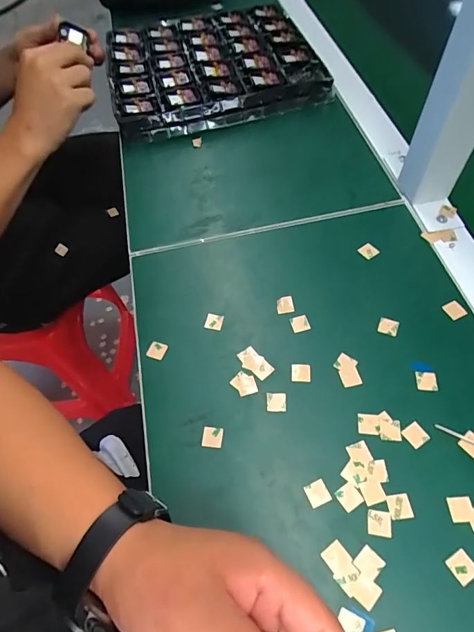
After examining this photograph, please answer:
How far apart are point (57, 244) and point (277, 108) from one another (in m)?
0.389

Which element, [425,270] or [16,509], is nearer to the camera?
[16,509]

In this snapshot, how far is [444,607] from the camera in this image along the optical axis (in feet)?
0.801

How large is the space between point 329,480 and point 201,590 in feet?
0.425

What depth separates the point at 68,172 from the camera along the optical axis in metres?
0.653

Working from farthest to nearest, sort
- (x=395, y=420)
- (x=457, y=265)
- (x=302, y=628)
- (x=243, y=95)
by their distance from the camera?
(x=243, y=95), (x=457, y=265), (x=395, y=420), (x=302, y=628)

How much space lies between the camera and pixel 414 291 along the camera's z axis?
368 millimetres

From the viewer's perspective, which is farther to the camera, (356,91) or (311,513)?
(356,91)

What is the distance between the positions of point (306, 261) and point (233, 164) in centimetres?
16.8

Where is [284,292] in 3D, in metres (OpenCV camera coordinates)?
(0.044, -0.022, 0.374)

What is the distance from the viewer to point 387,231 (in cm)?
41.0

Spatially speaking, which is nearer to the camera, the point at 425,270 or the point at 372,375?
the point at 372,375

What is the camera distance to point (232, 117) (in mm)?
513

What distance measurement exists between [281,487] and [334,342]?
0.129 m

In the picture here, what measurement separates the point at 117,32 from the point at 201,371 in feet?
1.772

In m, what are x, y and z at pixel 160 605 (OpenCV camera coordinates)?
(-0.036, 0.136, 0.183)

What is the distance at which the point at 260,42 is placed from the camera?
57.6cm

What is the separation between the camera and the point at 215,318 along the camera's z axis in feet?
1.196

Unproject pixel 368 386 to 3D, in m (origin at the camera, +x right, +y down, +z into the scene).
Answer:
(0.107, 0.057, 0.322)

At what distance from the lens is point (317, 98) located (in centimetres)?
52.4

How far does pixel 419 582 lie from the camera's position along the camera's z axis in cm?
25.1

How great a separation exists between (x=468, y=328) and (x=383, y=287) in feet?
0.257

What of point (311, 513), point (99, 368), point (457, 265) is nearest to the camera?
point (311, 513)
